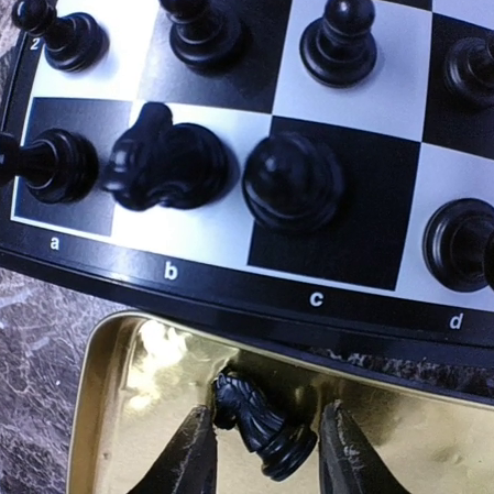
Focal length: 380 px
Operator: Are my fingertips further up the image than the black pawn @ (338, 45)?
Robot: No.
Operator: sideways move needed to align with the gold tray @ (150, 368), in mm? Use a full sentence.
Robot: Seen from the wrist camera, the gold tray @ (150, 368) is offset from the fingertips by 33 mm left.
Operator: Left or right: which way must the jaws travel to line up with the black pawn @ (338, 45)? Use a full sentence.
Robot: Compared with the jaws, the black pawn @ (338, 45) is off to the right.
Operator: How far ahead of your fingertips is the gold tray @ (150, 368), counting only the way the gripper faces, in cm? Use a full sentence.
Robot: Along where the gripper points, the separation between its tips and the gold tray @ (150, 368) is 0.9 cm.
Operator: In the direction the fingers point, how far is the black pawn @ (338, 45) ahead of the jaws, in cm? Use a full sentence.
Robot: Along where the gripper points, the separation between its tips and the black pawn @ (338, 45) is 0.6 cm.
